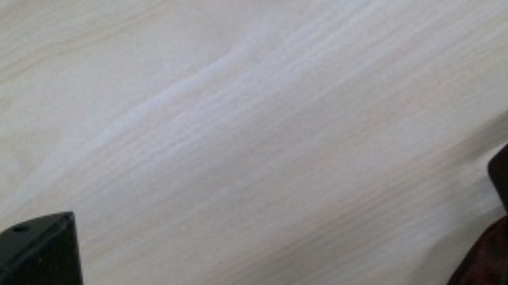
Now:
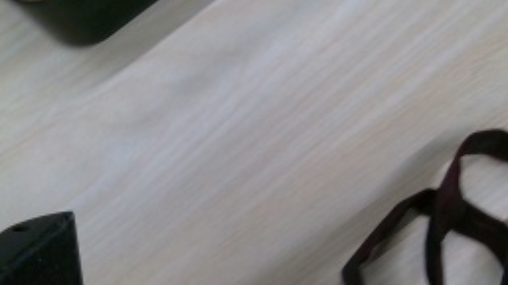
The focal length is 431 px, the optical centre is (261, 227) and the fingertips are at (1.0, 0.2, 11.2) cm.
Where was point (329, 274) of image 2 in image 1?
[472, 167]
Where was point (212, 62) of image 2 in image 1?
out of view
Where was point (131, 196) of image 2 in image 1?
[264, 71]
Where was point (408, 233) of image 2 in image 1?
out of view
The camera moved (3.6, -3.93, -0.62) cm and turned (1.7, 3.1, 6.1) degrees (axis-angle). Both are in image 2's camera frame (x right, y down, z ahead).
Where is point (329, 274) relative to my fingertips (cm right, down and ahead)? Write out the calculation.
In image 1: (472, 167)
Lens distortion: small
Without the rotation = (472, 167) rotated by (-1.7, -3.1, -6.1) degrees = (436, 161)
Disparity in y = 161 − 274 = -113 px
Pixels from centre = 161 − 227 = -66 px
Depth = (focal length × move down − pixels from centre × move ahead) ÷ disparity = (431 × (-3.93) − (-66) × (-0.62)) ÷ (-113) = (-1693.83 − 40.92) ÷ (-113) = -1734.75 ÷ (-113) = 15.4 cm
Right of the camera = (x − centre x) × depth ÷ focal length = (329 − 261) × 15.4 ÷ 431 = 2.4 cm
Down from the camera = (y − centre y) × depth ÷ focal length = (274 − 227) × 15.4 ÷ 431 = 1.7 cm
From the fingertips = (right, down, depth) − fingertips = (2.4, 1.7, 15.4) − (1.0, 0.2, 11.2) = (1.4, 1.5, 4.2) cm
Between the fingers? no
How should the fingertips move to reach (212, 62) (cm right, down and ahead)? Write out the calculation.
In image 1: out of view, so can't triangulate
Estimated depth ≈ 16.1 cm
Right of the camera = (x − centre x) × depth ÷ focal length = (212 − 261) × 16.1 ÷ 431 = -1.8 cm
Down from the camera = (y − centre y) × depth ÷ focal length = (62 − 227) × 16.1 ÷ 431 = -6.2 cm
From the fingertips = (right, down, depth) − fingertips = (-1.8, -6.2, 16.1) − (1.0, 0.2, 11.2) = (-2.8, -6.4, 4.9) cm
Between the fingers? no
